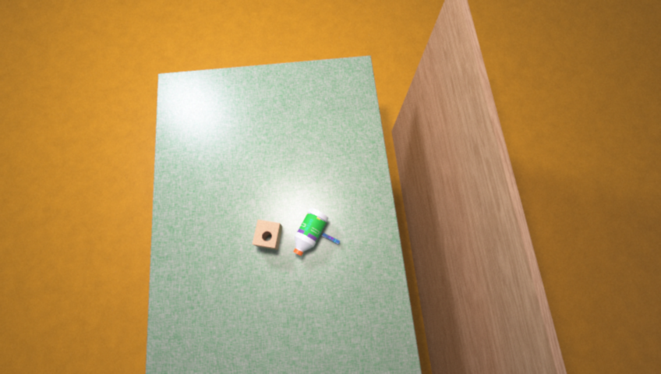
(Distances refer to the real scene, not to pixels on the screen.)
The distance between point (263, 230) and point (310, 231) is 14.7 cm.
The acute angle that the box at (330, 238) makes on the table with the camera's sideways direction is 26 deg.
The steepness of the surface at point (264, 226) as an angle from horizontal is 0 deg.
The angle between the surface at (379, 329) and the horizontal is 0 deg.
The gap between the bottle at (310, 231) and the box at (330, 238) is 1.0 cm.
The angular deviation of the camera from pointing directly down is 16 deg.
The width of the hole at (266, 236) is 3.2 cm.
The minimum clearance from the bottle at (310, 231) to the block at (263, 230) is 4.9 cm.
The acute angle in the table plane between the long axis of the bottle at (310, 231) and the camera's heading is 27 deg.
